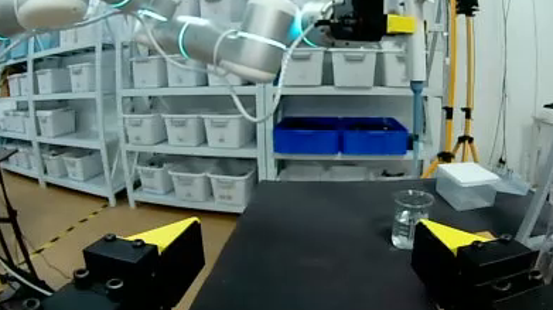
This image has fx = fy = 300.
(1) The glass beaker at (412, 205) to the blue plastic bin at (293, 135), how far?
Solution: My estimate is 146.2cm.
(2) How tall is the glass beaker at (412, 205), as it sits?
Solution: It's 8.0cm tall.
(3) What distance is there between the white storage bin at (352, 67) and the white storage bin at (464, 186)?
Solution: My estimate is 129.5cm.
